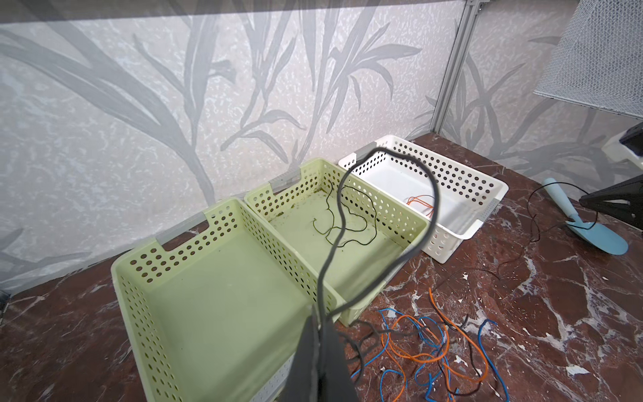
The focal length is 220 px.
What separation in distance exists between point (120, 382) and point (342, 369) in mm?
400

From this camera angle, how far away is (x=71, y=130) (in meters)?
0.354

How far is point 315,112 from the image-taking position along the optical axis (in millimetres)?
577

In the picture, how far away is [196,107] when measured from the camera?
0.431 meters

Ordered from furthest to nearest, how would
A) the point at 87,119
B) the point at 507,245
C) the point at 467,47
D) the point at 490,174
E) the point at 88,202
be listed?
the point at 467,47, the point at 490,174, the point at 507,245, the point at 88,202, the point at 87,119

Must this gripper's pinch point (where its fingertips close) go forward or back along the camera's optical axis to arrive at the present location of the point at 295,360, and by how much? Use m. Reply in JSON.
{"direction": "back", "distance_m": 0.025}

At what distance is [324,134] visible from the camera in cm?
62.6

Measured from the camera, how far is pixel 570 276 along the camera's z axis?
403 mm

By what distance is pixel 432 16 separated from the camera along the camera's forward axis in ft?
2.014

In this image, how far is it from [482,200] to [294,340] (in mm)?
478

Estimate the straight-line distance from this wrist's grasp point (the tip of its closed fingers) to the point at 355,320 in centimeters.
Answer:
29.2

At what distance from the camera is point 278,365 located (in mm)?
309

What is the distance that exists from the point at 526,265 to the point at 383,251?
0.860 ft

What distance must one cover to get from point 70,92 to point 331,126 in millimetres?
499

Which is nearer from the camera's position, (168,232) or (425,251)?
(168,232)

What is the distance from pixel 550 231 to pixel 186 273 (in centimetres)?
74.0

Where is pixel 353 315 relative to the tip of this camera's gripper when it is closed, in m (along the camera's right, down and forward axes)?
(0.047, 0.105, 0.229)

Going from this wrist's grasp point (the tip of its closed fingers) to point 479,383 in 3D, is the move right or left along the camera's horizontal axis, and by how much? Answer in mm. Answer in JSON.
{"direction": "right", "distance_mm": 209}

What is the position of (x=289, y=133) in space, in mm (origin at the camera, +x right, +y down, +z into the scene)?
(-78, -157, 568)

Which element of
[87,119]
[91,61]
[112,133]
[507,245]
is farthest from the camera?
[507,245]

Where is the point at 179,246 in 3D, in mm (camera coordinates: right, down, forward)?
(-248, 76, 395)

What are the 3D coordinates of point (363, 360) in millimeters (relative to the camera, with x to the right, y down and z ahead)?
(58, 206, 308)

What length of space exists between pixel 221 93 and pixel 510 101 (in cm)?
78.4

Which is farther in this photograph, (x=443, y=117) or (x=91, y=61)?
(x=443, y=117)

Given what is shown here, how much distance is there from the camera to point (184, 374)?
0.302m

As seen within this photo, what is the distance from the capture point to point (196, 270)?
0.416m

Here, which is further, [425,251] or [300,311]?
[425,251]
